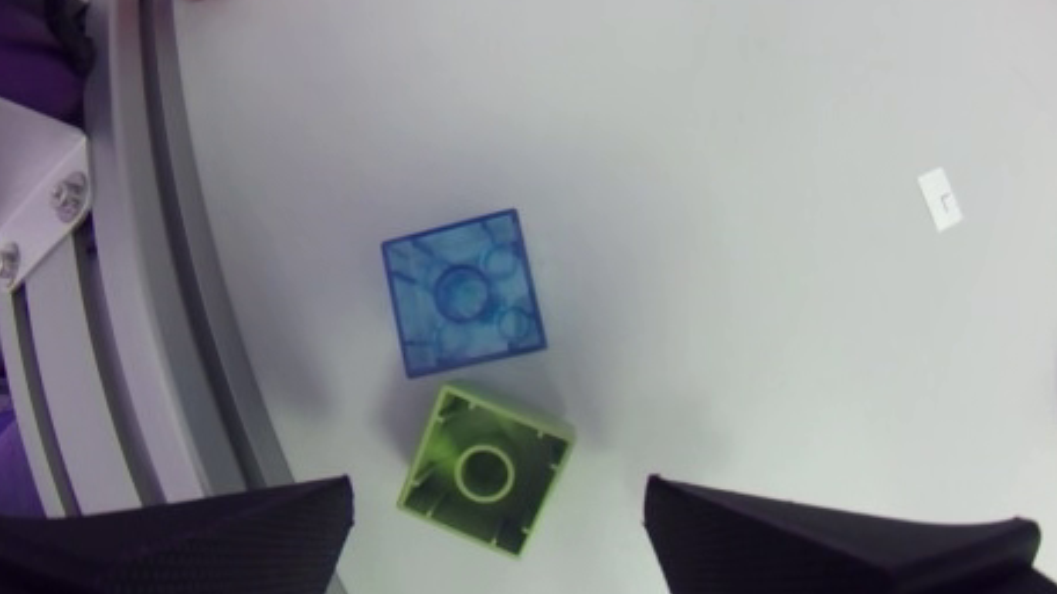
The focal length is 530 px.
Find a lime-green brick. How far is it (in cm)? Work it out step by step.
Location: (492, 448)
Opposite edges: (421, 442), (548, 493)
Size in pixels = √((548 − 421)² + (493 − 442)²) = 137 px
Actual size ≈ 3.0 cm
Distance from the camera = focal length × actual size / size in pixels = 530 × 3.0 / 137 = 11.6 cm
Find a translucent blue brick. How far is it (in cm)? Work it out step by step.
Location: (462, 286)
Opposite edges: (394, 309), (530, 278)
Size in pixels = √((530 − 394)² + (309 − 278)²) = 139 px
Actual size ≈ 3.1 cm
Distance from the camera = focal length × actual size / size in pixels = 530 × 3.1 / 139 = 11.8 cm
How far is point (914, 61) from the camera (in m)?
0.119
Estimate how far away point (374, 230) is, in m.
0.138
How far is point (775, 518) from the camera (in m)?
0.065
